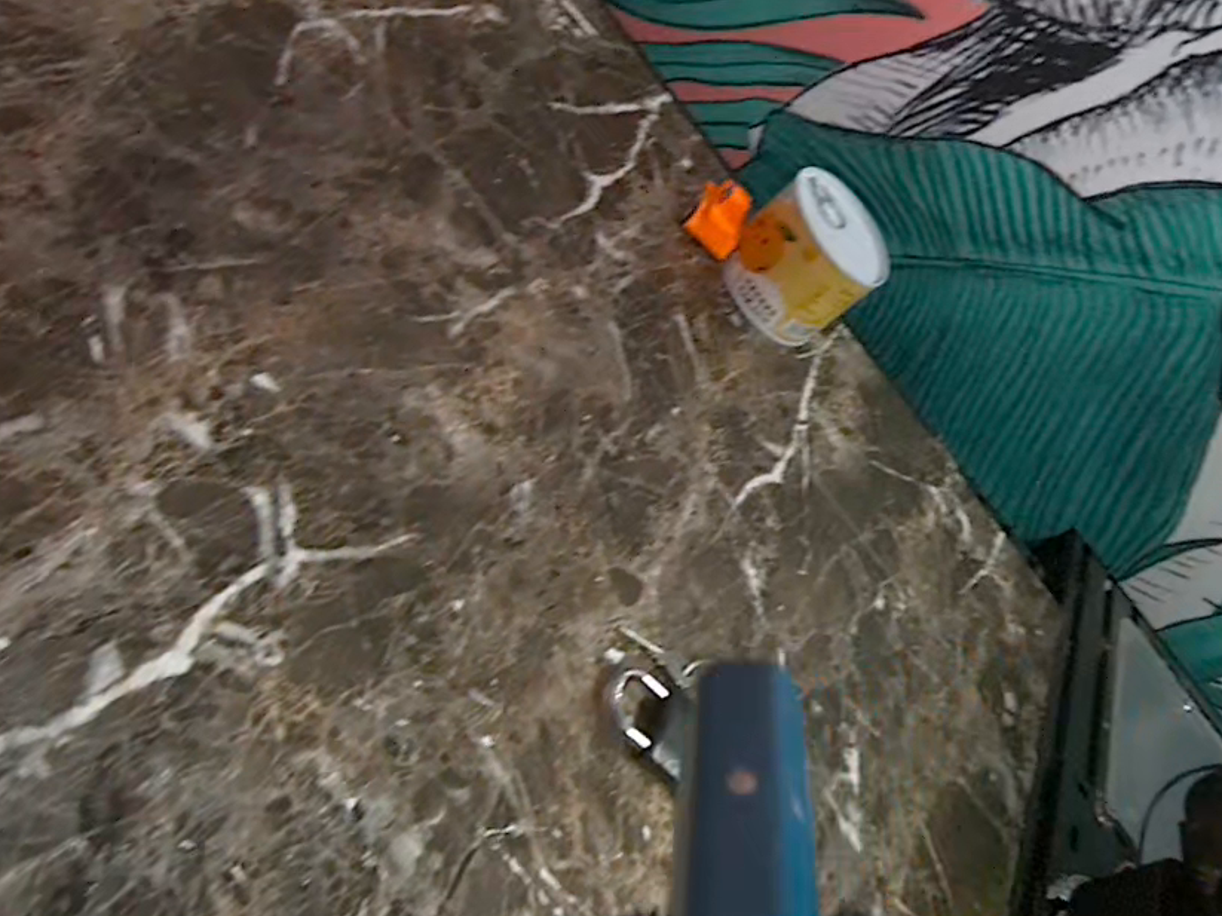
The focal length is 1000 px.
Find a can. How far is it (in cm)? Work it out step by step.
Location: (812, 251)
Edge pixels: (760, 209), (844, 309)
Size in pixels = √((844 − 760)² + (309 − 209)²) = 131 px
Physical size ≈ 7.0 cm
Depth = focal length × physical size / size in pixels = 1000 × 7.0 / 131 = 53.4 cm
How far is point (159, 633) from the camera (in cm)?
28.0
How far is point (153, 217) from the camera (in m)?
0.34
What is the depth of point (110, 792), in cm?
25.4
